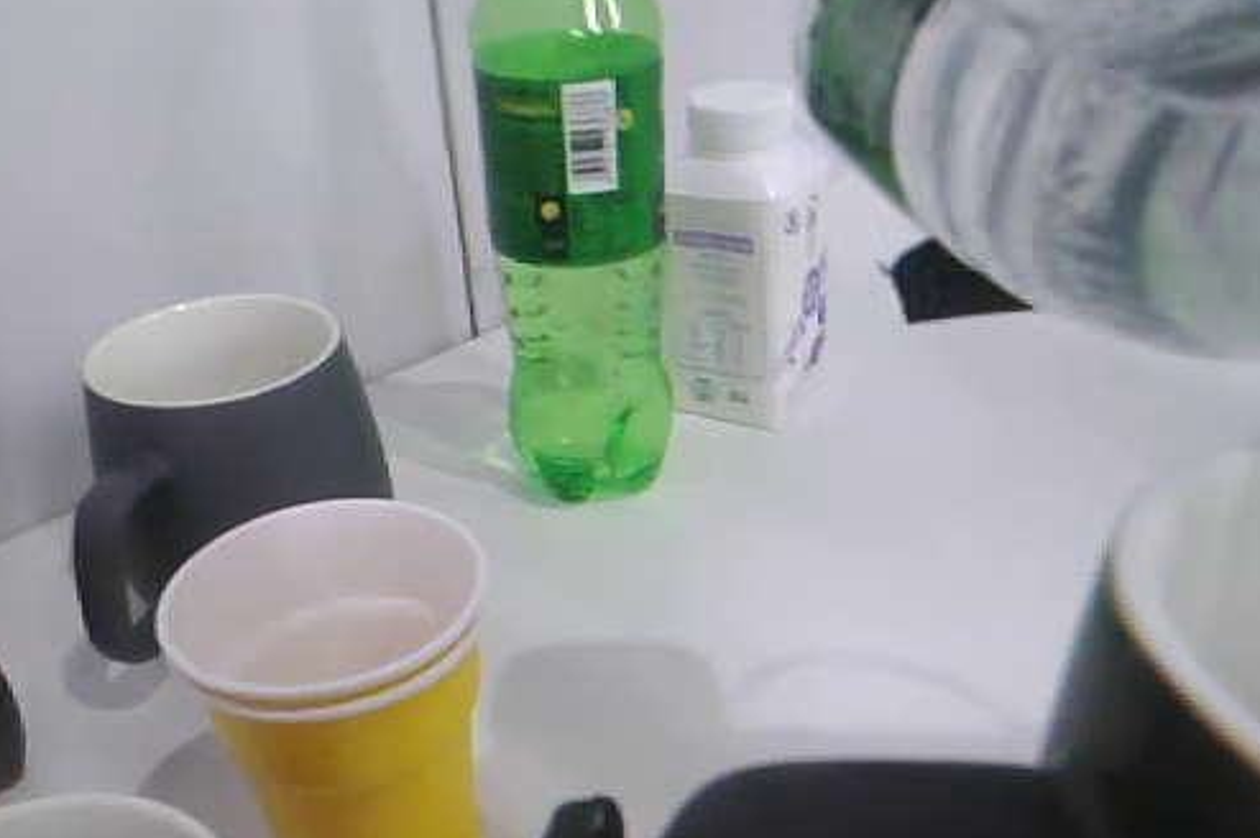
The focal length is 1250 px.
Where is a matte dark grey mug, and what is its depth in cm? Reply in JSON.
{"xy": [213, 448], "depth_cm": 37.1}
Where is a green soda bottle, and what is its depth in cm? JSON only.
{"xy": [573, 233], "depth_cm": 42.7}
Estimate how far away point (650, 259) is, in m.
0.447
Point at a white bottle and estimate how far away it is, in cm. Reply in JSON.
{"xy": [742, 254], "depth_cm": 50.5}
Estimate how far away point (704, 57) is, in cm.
63.8
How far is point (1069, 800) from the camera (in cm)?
8.3
